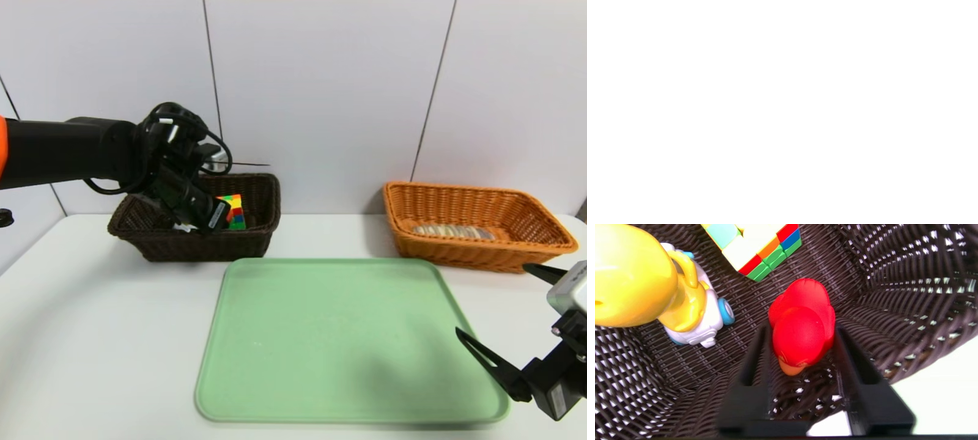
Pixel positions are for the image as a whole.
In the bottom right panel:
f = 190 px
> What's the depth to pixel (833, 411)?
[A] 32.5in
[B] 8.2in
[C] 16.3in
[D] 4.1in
D
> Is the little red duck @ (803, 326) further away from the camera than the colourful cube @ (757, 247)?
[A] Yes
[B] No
B
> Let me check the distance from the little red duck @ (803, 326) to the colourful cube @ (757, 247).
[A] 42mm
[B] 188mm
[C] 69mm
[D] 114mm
C
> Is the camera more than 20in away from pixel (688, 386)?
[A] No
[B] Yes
A
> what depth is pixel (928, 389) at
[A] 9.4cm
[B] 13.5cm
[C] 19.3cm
C
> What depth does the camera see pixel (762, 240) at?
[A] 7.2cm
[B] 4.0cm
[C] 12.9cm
C
